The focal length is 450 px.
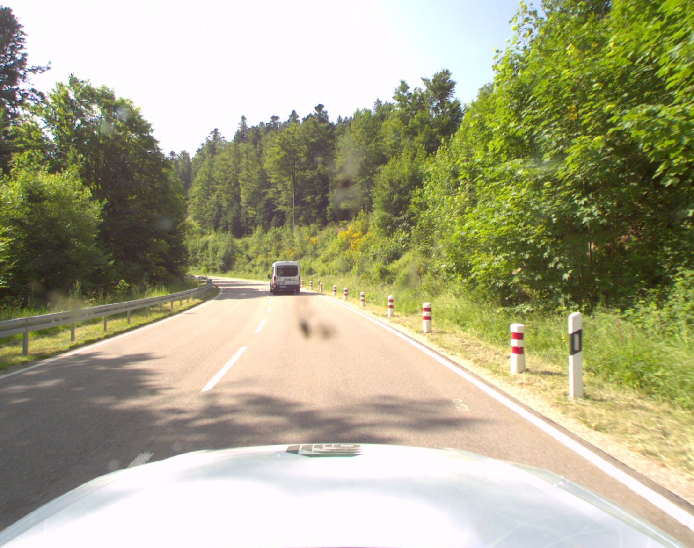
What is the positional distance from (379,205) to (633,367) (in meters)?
36.1

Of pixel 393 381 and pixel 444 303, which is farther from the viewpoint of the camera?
pixel 444 303

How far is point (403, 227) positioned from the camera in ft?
127

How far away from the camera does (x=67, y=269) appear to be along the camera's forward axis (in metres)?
20.0

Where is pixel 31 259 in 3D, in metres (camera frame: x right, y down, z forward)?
(-13.83, -0.64, 18.94)

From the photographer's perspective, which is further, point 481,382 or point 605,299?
point 605,299

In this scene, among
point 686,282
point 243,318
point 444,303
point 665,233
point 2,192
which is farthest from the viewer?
point 2,192

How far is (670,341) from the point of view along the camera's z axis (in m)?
6.63

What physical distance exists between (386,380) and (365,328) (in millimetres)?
5997

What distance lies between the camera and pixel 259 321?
49.4 ft

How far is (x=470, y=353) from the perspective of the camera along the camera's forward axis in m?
8.29

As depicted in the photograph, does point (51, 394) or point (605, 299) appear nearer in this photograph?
point (51, 394)

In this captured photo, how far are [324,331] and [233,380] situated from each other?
5.71 m

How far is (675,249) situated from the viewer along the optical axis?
27.7ft

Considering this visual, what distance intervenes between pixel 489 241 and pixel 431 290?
370 inches

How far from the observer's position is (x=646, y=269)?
8.72 m

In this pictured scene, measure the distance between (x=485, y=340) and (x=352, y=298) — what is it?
56.9 ft

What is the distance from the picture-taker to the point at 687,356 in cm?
590

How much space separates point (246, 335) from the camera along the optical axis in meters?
11.6

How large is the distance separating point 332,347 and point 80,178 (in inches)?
938

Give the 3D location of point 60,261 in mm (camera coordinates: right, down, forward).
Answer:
(-13054, -571, 19740)

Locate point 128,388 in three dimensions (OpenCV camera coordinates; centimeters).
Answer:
(-303, 156, 608)

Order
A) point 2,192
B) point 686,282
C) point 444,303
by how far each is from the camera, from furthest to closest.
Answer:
1. point 2,192
2. point 444,303
3. point 686,282
